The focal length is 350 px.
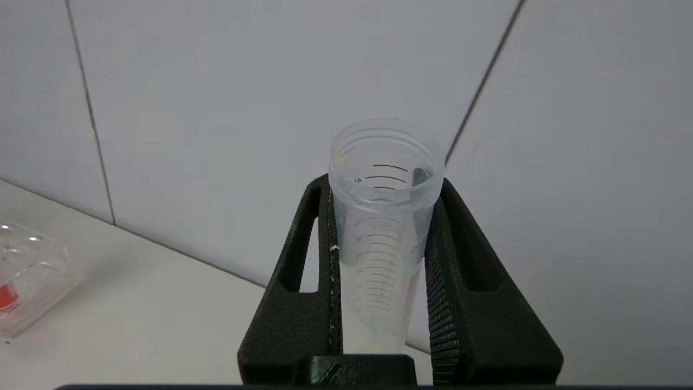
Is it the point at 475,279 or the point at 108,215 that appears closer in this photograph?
the point at 475,279

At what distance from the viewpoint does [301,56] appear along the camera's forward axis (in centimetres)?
31.0

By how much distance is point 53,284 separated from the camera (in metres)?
0.392

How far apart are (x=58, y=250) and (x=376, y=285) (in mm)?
416

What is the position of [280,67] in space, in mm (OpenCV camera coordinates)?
(-62, -120, 320)

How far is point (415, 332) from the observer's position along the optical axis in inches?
18.11

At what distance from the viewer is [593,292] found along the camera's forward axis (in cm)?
36.0

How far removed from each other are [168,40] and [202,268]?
0.954ft

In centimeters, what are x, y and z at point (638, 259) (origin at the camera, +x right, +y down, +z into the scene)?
(27.2, 5.6, 32.8)

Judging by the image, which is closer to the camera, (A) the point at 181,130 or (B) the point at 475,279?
(B) the point at 475,279

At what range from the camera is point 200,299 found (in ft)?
1.466

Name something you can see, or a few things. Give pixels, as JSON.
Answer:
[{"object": "clear graduated test tube", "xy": [382, 227]}]

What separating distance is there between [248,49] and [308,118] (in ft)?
0.268

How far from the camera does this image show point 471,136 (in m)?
0.308

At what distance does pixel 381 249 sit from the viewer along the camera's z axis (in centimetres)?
15.3

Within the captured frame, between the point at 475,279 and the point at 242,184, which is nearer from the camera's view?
the point at 475,279

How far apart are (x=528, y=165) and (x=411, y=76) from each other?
0.424 ft

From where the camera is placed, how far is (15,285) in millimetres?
352
